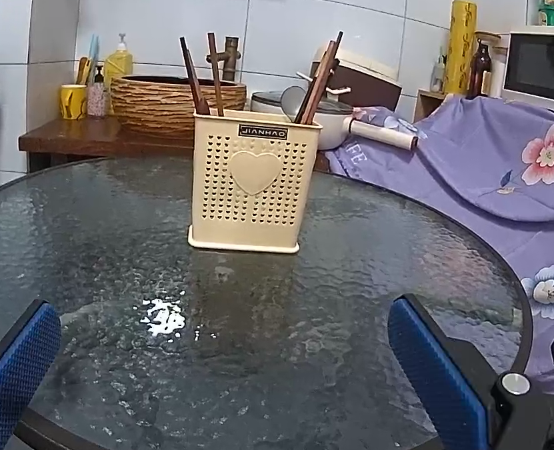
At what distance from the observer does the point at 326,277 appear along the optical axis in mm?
456

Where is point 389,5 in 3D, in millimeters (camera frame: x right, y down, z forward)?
(441, -798, 1326)

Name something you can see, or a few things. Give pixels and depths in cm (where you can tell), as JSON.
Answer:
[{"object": "round glass counter", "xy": [107, 267]}, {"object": "cream perforated utensil holder", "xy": [253, 190], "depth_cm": 45.5}]

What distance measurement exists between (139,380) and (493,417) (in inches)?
9.98

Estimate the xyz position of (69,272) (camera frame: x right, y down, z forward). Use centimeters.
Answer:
(-20.8, 5.2, 37.6)

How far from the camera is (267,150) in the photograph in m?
0.438

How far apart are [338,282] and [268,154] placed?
0.160 metres

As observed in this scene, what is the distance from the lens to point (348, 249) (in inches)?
20.88

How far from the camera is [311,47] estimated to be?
4.408ft

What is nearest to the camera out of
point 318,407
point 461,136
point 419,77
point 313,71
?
point 318,407

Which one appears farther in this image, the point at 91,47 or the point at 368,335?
the point at 91,47

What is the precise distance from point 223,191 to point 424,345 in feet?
1.219

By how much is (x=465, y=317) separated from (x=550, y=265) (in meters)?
0.470

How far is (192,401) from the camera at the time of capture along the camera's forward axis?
26.1 centimetres

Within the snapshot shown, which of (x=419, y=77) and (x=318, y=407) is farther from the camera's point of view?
(x=419, y=77)

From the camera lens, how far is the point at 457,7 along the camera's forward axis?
1.216m

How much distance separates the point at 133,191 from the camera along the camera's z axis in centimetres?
62.4

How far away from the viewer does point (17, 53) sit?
2.699 feet
